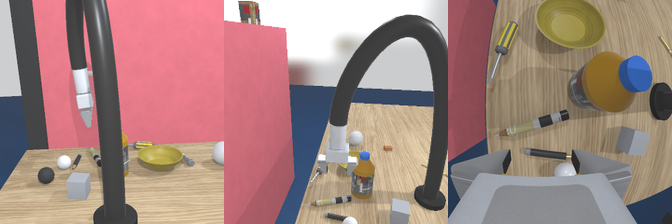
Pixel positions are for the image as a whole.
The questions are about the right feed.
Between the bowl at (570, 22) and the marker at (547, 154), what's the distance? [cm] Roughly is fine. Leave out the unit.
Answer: 26
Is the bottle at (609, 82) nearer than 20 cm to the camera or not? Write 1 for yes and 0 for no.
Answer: 1
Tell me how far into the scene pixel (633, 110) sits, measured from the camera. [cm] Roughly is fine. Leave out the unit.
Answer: 25
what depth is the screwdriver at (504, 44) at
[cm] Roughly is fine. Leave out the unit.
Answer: 18
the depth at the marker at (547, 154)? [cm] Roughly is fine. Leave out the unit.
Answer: 21
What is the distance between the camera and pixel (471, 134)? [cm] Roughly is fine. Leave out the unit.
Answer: 68
